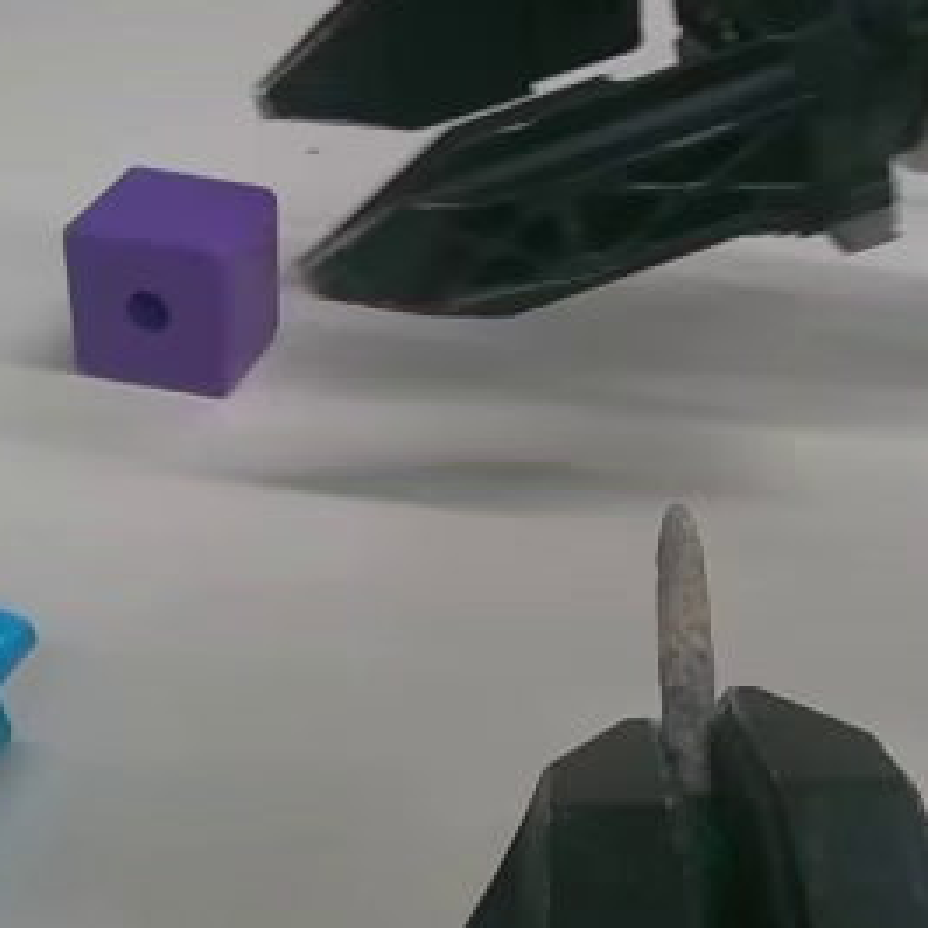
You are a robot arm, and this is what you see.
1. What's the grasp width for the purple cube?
about 1.3 in
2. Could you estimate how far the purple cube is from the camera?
about 8.4 in
